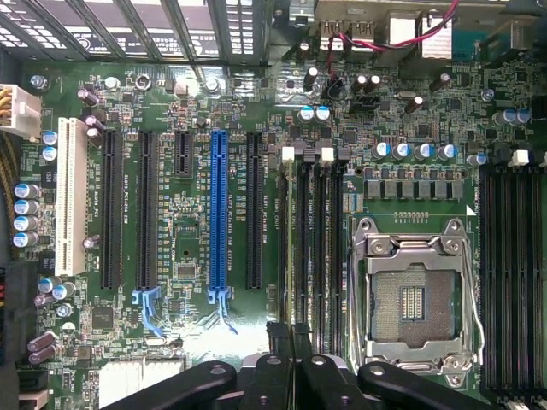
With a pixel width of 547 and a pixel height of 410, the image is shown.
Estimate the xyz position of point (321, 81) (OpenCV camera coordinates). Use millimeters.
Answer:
(30, -78, 204)

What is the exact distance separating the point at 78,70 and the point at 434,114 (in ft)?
0.713

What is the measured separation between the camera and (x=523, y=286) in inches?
8.11

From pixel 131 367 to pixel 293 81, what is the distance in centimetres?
19.1

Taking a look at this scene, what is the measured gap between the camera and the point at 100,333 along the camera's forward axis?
7.61 inches

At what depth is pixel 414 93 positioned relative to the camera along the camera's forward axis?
20.6cm

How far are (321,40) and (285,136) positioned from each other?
0.057 m

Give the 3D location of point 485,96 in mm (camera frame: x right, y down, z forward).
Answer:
(134, -71, 210)

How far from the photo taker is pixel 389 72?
207mm

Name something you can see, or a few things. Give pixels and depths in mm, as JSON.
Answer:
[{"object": "open CPU socket", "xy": [414, 295], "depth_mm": 202}]

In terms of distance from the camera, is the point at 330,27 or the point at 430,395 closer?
the point at 430,395

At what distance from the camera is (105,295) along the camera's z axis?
194 millimetres

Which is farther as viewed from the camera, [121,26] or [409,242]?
[409,242]

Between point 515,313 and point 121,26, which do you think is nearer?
point 121,26

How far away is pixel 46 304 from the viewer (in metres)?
0.185

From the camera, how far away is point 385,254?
200 mm

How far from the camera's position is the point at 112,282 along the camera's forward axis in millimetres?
190
